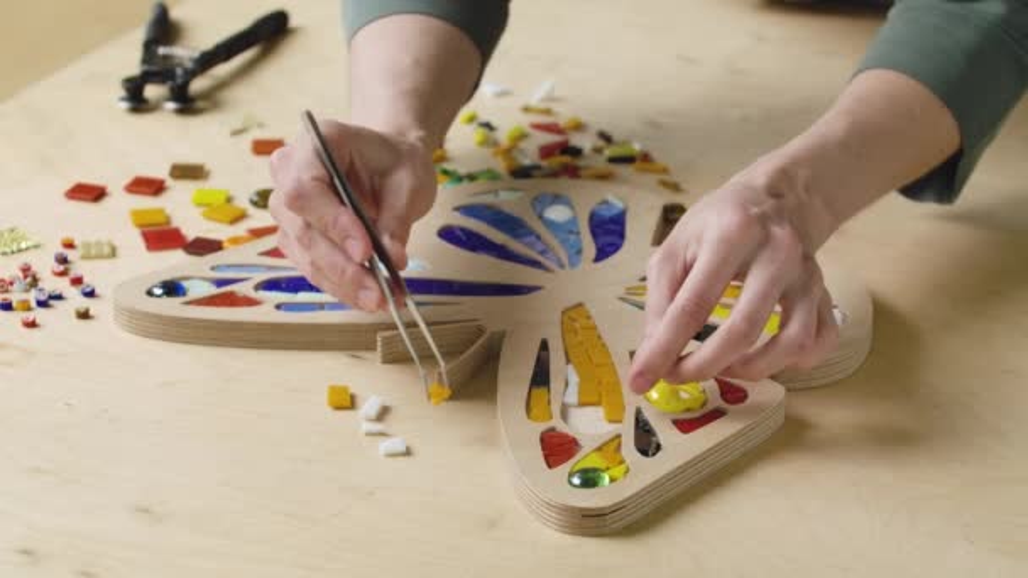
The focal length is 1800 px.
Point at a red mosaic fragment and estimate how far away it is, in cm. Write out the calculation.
Position in the image: (225, 299)
Opposite edges: (186, 301), (259, 299)
Size in pixels = sqrt((259 - 186)^2 + (301 - 299)^2) = 73 px
True size ≈ 3.7 cm
Distance from the camera = focal length * true size / size in pixels = 1800 * 3.7 / 73 = 91.2 cm
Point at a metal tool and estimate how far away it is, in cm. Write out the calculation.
Position in the image: (381, 259)
Opposite edges: (306, 110), (445, 384)
Size in pixels = sqrt((445 - 306)^2 + (384 - 110)^2) = 307 px
True size ≈ 14.5 cm
Distance from the camera = focal length * true size / size in pixels = 1800 * 14.5 / 307 = 85.0 cm
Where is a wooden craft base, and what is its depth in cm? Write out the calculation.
Position in the image: (521, 342)
Opposite edges: (120, 286), (856, 367)
Size in pixels = sqrt((856 - 120)^2 + (367 - 286)^2) = 740 px
True size ≈ 36.6 cm
Distance from the camera = focal length * true size / size in pixels = 1800 * 36.6 / 740 = 89.0 cm
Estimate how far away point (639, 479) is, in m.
0.80
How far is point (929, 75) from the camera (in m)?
0.92
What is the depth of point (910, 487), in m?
0.82
